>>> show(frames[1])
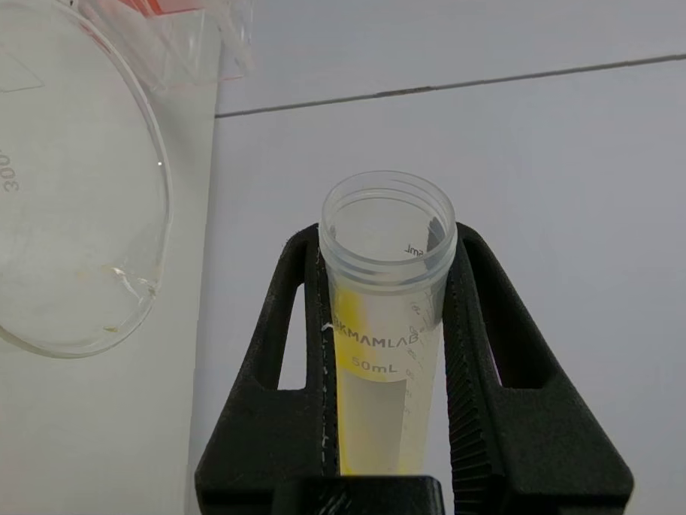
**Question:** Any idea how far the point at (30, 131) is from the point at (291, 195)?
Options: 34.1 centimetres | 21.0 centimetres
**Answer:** 21.0 centimetres

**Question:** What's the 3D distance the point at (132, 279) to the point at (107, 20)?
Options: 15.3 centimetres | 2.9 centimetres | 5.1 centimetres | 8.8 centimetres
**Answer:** 15.3 centimetres

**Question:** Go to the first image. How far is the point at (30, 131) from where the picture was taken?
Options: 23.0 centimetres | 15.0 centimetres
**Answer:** 23.0 centimetres

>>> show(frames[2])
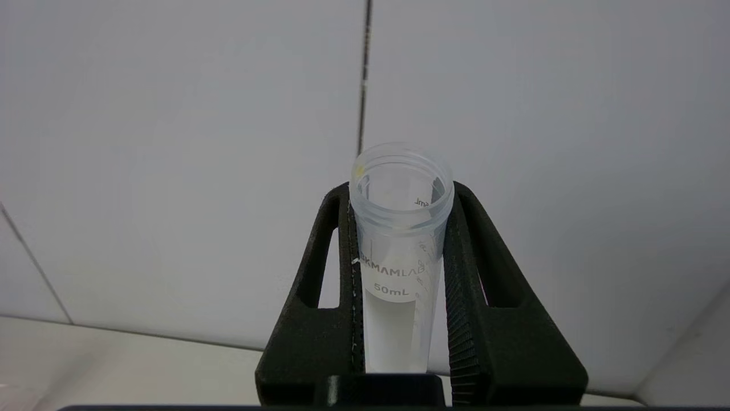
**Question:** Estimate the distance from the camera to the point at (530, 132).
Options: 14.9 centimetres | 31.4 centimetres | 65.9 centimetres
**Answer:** 31.4 centimetres

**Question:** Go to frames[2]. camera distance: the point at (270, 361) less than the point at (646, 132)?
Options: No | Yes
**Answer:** Yes

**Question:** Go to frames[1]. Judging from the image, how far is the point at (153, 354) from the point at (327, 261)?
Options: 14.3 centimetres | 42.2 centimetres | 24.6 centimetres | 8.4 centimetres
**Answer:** 24.6 centimetres

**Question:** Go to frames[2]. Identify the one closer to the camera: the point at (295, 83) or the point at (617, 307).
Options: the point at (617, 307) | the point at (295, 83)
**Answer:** the point at (295, 83)

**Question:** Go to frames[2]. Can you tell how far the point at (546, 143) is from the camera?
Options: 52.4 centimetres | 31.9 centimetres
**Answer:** 31.9 centimetres

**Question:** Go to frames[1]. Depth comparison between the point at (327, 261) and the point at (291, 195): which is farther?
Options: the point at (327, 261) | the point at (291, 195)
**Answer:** the point at (291, 195)

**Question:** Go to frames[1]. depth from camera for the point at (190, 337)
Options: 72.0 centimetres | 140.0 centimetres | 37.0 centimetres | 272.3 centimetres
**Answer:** 37.0 centimetres

